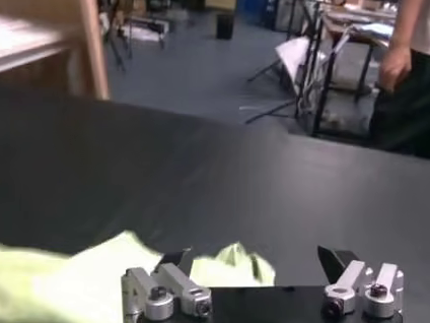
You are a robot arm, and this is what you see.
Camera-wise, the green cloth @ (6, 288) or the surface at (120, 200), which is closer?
The green cloth @ (6, 288), by the look of it.
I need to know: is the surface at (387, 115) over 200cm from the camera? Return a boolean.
false
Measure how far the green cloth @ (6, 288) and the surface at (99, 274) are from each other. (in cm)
About 7cm.
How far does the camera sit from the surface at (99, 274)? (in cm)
Looks like 30cm.
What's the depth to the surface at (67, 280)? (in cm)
Roughly 29cm from the viewpoint.
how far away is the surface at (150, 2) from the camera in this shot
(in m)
Close to 5.88m.
